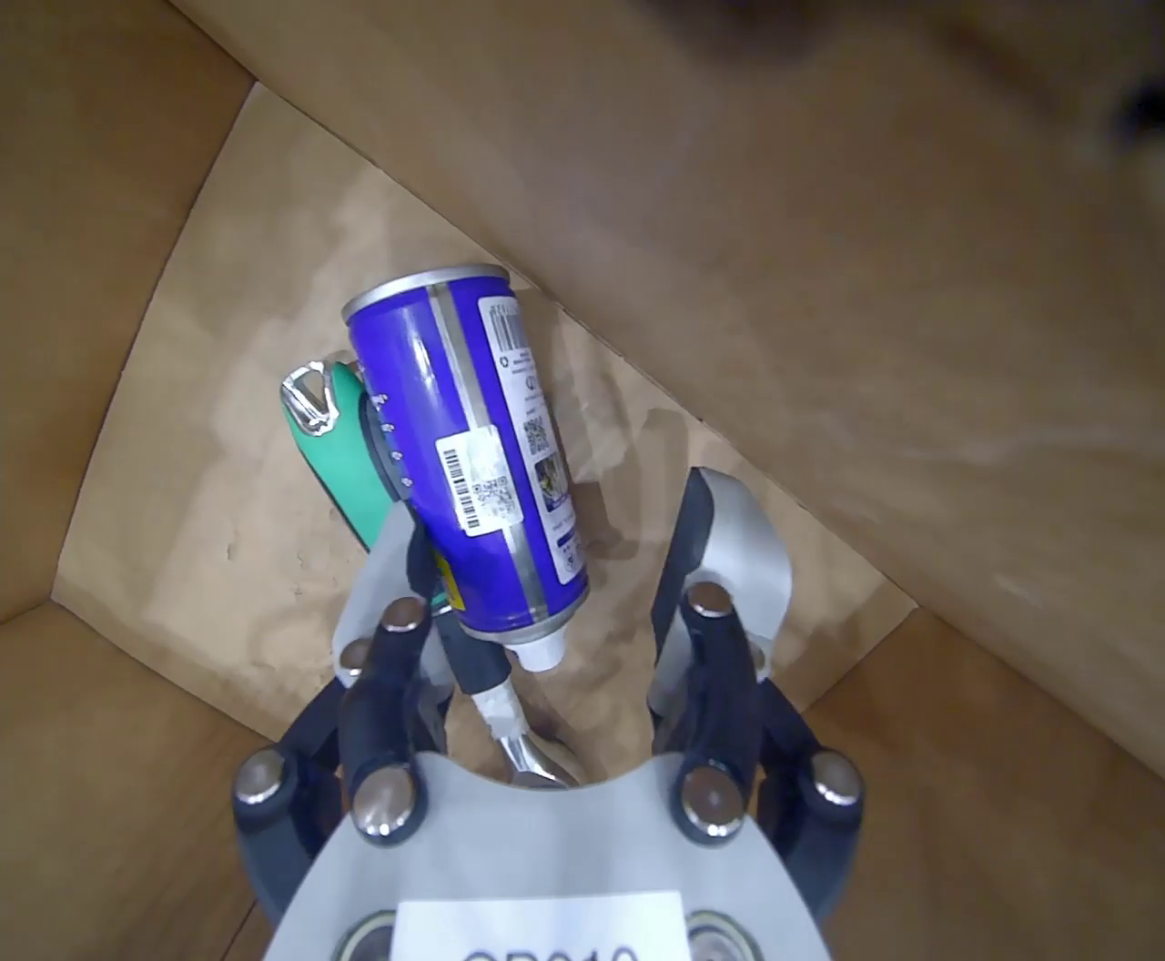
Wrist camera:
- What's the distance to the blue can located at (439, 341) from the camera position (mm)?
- 103 millimetres
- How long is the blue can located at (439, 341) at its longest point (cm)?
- 11.6 centimetres
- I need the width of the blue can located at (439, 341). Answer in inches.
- 1.6 inches
